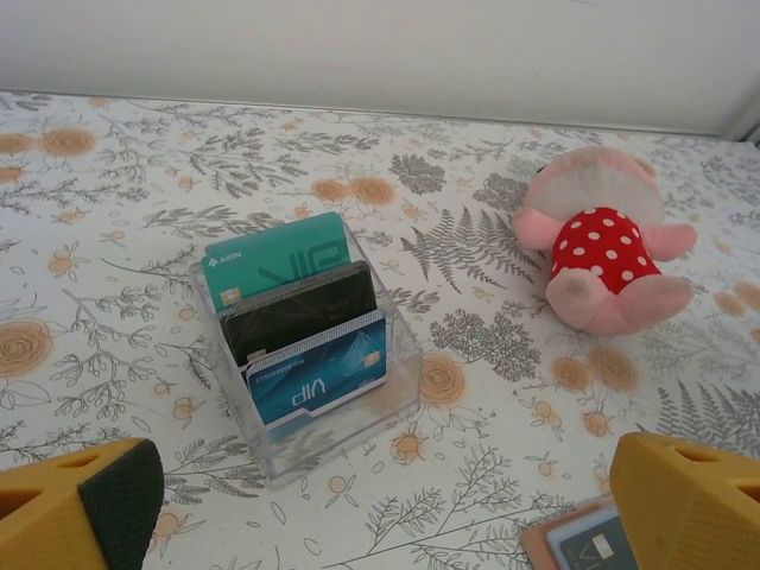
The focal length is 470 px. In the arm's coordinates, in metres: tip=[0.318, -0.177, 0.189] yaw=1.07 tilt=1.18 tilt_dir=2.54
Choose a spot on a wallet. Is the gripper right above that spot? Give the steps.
Wallet: pixel (558, 549)
Spot straight below the gripper: below the picture
Offset right in the picture ≈ 0.138 m
Offset up in the picture ≈ 0.025 m
Picture right, in the arm's axes = (cos(yaw), sin(yaw)) = (cos(1.07), sin(1.07)) = (0.480, 0.877)
Picture up, in the arm's axes = (-sin(yaw), cos(yaw)) = (-0.877, 0.480)
Move = offset right × picture right + offset up × picture up = 0.138 × (0.480, 0.877) + 0.025 × (-0.877, 0.480) = (0.044, 0.133) m
Target = tip + move = (0.318, -0.177) + (0.044, 0.133) = (0.362, -0.044) m
Distance to move = √(0.044² + 0.133²) = 0.140 m
Lined up (within 0.02 m)? 0.140 ≥ 0.02, so no
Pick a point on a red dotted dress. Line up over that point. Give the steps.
Red dotted dress: pixel (600, 248)
Spot straight below the gripper: below the picture
Offset right in the picture ≈ 0.196 m
Offset up in the picture ≈ 0.218 m
Picture right, in the arm's axes = (cos(yaw), sin(yaw)) = (cos(1.07), sin(1.07)) = (0.480, 0.877)
Picture up, in the arm's axes = (-sin(yaw), cos(yaw)) = (-0.877, 0.480)
Move = offset right × picture right + offset up × picture up = 0.196 × (0.480, 0.877) + 0.218 × (-0.877, 0.480) = (-0.097, 0.277) m
Target = tip + move = (0.318, -0.177) + (-0.097, 0.277) = (0.221, 0.100) m
Distance to move = √((-0.097)² + 0.277²) = 0.293 m
Lined up already (within 0.02 m)? 0.293 ≥ 0.02, so no
